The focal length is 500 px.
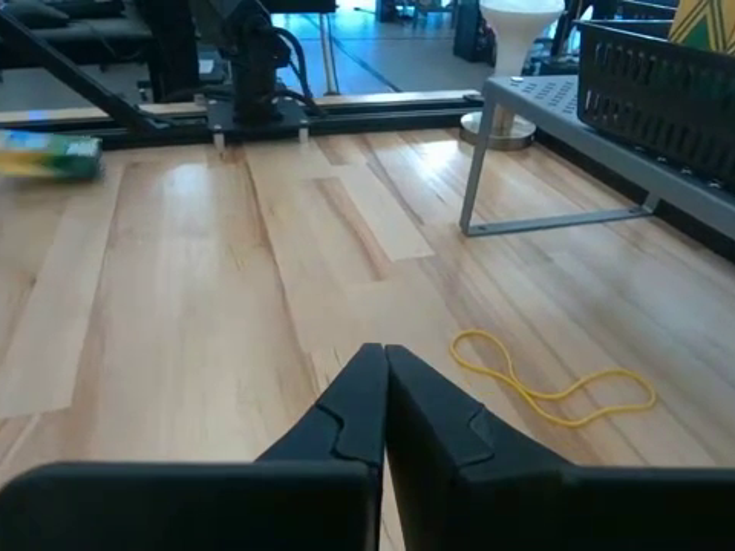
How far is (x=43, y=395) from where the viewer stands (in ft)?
0.920

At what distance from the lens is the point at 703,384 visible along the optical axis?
0.322 metres

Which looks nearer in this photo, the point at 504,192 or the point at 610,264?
the point at 610,264

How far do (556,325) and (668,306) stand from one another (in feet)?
0.328

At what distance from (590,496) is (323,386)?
0.896ft

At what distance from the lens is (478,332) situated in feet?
1.150

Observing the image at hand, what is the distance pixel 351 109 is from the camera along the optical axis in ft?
2.320

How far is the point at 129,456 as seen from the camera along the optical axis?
0.824 ft

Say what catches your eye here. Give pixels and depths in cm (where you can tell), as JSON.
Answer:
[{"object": "yellow rubber band", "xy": [552, 395]}, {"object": "tabletop", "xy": [166, 308], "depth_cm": 35.2}]

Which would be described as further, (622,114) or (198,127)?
(198,127)

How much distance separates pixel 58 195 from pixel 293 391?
0.362 m

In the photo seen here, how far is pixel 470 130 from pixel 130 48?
2.245 feet

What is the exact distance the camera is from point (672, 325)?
0.371m

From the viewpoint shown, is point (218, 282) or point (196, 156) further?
point (196, 156)

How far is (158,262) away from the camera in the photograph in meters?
0.400

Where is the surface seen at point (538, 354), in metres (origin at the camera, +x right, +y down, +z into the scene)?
(0.113, 0.053, 0.336)

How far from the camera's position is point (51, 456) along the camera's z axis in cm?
24.8

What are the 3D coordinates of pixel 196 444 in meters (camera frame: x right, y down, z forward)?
(-0.092, 0.091, 0.260)
